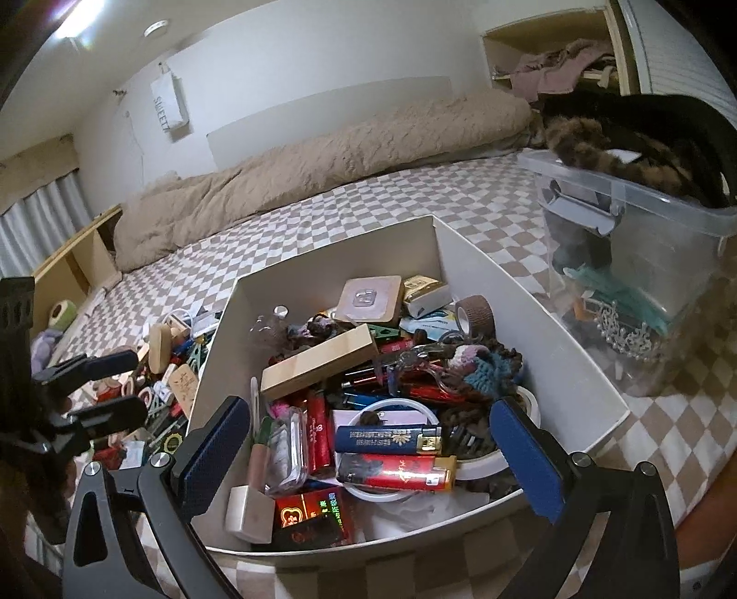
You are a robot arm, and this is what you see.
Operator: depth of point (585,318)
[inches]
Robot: 10.2 in
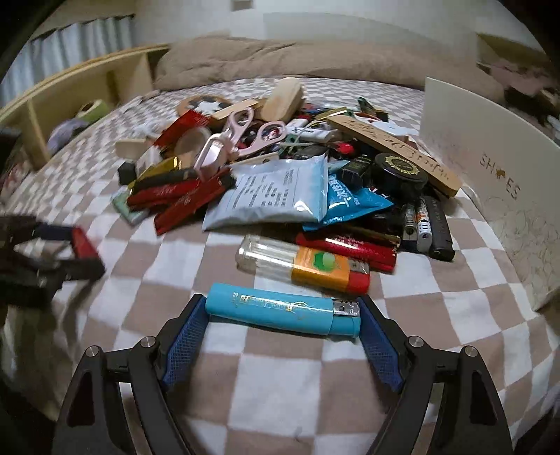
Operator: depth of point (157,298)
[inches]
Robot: 4.5 in
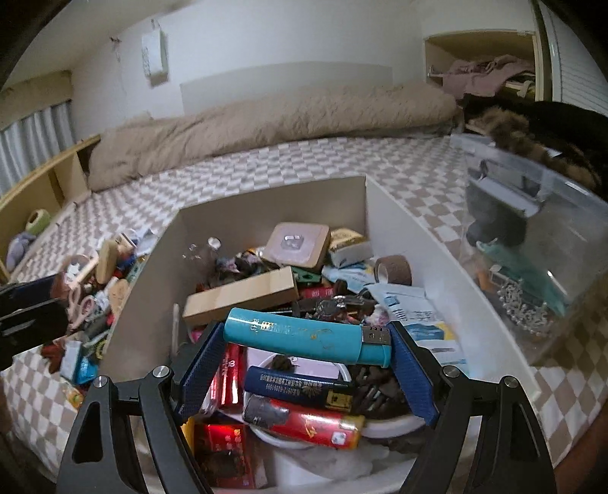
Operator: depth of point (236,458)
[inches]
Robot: 4.5 in
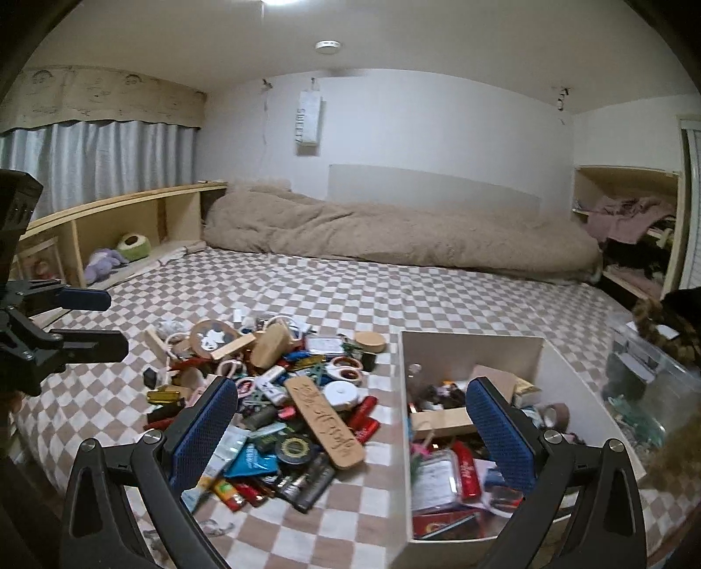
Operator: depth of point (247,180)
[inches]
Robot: 51.3 in
